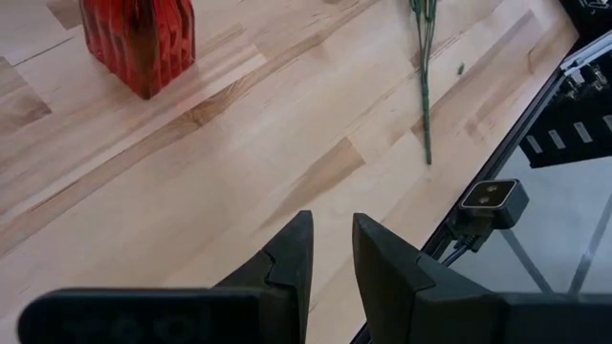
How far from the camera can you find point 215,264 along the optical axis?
22.6 centimetres

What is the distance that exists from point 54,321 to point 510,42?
0.542 metres

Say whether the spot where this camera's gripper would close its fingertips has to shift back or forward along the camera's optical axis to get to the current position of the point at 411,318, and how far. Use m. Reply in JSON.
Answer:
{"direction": "back", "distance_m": 0.047}

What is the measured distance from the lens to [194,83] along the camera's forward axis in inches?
9.44

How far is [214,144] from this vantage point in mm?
239

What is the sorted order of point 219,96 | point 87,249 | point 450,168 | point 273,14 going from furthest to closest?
point 450,168 > point 273,14 > point 219,96 > point 87,249

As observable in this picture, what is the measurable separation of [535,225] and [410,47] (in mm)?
2066

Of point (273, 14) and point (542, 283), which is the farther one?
point (542, 283)

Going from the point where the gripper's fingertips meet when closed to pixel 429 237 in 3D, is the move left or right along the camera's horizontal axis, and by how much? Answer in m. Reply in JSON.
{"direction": "right", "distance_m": 0.113}

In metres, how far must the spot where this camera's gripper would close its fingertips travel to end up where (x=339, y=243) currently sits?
0.167

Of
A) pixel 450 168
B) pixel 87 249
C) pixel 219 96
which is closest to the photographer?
pixel 87 249

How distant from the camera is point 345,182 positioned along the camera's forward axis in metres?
0.282

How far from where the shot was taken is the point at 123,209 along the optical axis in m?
0.207

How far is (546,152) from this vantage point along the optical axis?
0.669 metres

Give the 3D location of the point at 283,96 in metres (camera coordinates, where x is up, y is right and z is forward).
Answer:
(0.068, -0.021, 0.270)

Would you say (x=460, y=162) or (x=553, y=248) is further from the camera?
(x=553, y=248)

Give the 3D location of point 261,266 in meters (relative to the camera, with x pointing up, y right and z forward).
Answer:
(-0.020, -0.010, 0.067)

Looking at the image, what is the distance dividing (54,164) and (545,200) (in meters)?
2.465

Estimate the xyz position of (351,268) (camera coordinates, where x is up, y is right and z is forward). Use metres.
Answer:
(-0.082, 0.038, 0.271)

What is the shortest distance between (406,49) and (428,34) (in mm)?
44

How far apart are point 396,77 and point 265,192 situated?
7.51 inches

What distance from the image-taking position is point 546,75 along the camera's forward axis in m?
0.456

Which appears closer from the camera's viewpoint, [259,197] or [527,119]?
[259,197]

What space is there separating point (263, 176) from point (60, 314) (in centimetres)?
21.6

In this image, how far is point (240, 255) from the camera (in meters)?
0.234

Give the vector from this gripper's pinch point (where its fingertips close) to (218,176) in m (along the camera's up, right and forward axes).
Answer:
(0.018, -0.079, 0.127)

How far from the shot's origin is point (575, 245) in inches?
80.37
